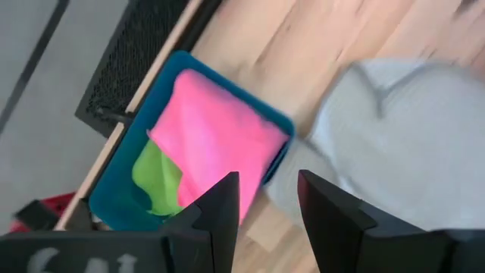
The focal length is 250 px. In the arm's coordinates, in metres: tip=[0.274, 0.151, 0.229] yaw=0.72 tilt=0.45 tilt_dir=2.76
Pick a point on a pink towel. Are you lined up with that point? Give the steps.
Pink towel: pixel (208, 136)
Spot straight below the gripper: (289, 161)
Error right in the picture ≈ -0.098 m
Error up in the picture ≈ 0.032 m
Picture right, in the arm's axes = (cos(yaw), sin(yaw)) = (cos(0.72), sin(0.72)) = (0.752, 0.659)
Picture up, in the arm's axes = (-sin(yaw), cos(yaw)) = (-0.659, 0.752)
Move = error right × picture right + error up × picture up = -0.098 × (0.752, 0.659) + 0.032 × (-0.659, 0.752) = (-0.095, -0.041) m
Target = tip + move = (0.274, 0.151) + (-0.095, -0.041) = (0.179, 0.110) m
Length of the move = √((-0.095)² + (-0.041)²) = 0.103 m
Lined up (within 0.02 m)? 0.103 ≥ 0.02, so no
